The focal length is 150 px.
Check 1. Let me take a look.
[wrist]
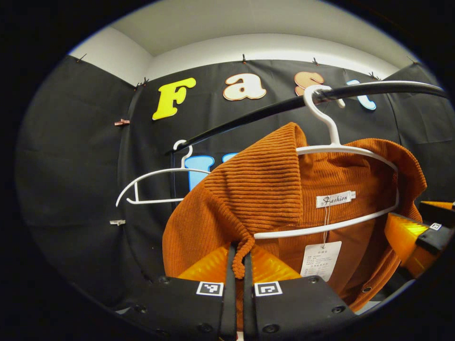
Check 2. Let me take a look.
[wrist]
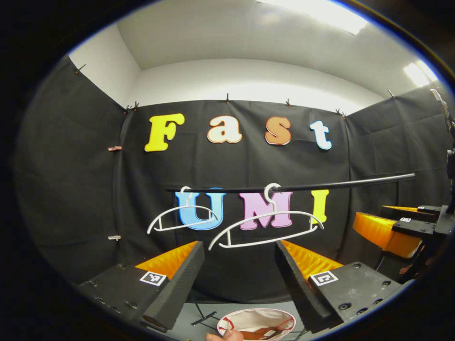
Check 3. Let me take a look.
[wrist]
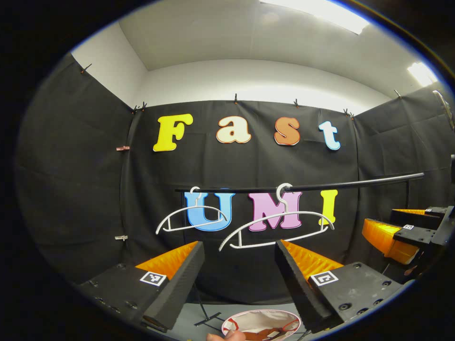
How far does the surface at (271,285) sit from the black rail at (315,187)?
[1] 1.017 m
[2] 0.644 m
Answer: 1
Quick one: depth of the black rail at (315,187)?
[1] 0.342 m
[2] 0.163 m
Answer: 1
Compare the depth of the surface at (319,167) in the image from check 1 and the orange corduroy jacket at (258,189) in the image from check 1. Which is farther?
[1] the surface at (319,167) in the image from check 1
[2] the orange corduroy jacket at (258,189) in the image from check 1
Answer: 1
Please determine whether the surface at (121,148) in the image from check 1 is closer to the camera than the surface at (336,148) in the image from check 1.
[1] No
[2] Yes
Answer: 1
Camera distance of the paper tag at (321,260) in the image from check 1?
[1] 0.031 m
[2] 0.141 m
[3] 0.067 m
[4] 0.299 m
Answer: 2
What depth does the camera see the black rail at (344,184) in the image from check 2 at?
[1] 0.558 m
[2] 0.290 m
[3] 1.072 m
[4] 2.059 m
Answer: 2
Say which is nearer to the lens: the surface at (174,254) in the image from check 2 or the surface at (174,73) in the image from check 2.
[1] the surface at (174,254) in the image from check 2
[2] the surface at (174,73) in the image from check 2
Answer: 1
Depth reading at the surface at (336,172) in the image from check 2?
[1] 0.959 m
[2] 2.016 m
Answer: 1
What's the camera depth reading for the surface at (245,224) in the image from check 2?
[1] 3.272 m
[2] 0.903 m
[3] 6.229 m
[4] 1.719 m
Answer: 2
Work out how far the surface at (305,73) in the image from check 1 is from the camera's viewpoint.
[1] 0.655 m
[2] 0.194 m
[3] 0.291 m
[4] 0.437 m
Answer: 1
